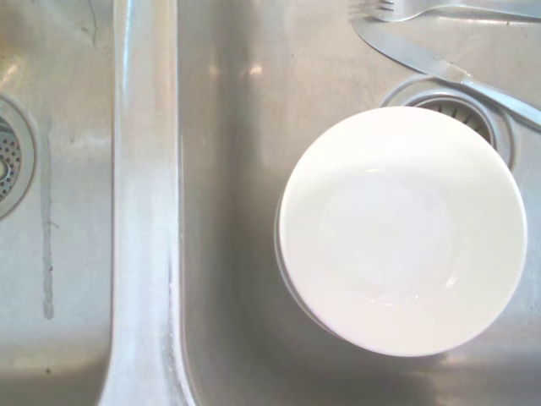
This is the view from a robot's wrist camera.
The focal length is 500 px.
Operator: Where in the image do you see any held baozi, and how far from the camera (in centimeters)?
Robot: I don't see the held baozi anywhere in the frame.
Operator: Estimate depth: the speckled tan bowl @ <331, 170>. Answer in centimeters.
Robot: I can't spot any speckled tan bowl.
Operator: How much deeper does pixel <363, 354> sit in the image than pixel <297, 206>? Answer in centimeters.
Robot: Pixel <363, 354> sits 8.1 cm further back.
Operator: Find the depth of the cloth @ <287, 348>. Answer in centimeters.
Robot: I don't see any cloth in this image.
